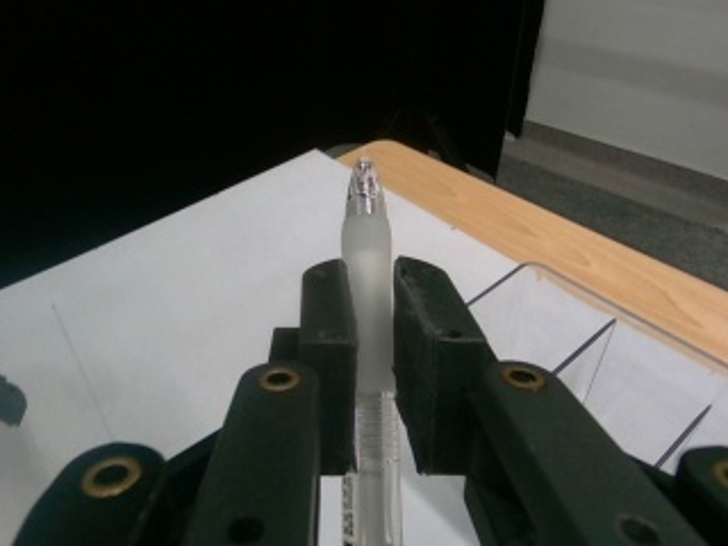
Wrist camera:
* **est. distance the spot at (x=585, y=48) to the spot at (x=385, y=299) (metres):** 1.75
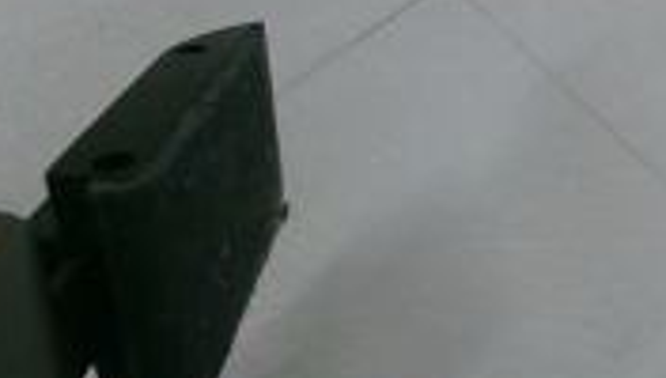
* **est. distance the spot at (x=501, y=145) to the spot at (x=9, y=360) (metres):** 0.10
